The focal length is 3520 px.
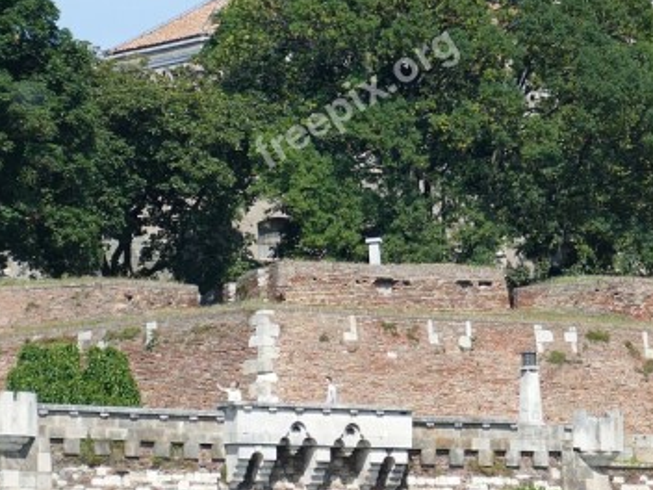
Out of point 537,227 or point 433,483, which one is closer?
point 433,483

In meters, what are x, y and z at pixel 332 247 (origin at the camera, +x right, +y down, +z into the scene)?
(0.13, 0.05, 68.35)

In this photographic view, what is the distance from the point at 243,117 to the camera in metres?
72.3

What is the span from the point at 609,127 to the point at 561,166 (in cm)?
124

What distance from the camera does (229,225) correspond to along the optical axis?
244 feet

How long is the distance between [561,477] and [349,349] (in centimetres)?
651

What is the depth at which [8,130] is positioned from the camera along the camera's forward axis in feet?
218

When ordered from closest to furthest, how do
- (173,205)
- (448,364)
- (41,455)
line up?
(41,455) → (448,364) → (173,205)

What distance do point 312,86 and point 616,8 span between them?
7016mm

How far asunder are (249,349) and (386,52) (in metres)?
11.9

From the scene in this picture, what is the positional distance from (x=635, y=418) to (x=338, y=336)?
18.8 feet

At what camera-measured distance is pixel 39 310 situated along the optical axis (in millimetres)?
61861

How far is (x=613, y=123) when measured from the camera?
230 ft

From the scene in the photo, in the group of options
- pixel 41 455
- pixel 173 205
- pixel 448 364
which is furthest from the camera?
pixel 173 205

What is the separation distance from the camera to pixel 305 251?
68.9 meters

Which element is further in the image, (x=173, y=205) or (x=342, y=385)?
(x=173, y=205)

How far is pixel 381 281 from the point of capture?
6331cm

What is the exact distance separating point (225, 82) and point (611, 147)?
8.69 metres

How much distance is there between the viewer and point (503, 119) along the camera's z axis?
69961 mm

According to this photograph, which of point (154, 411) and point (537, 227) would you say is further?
point (537, 227)

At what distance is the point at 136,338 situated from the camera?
60.3 meters

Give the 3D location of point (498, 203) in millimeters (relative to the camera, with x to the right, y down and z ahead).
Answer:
(3437, -835, 70440)

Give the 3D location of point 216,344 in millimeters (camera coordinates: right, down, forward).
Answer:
(-1886, 1696, 60271)
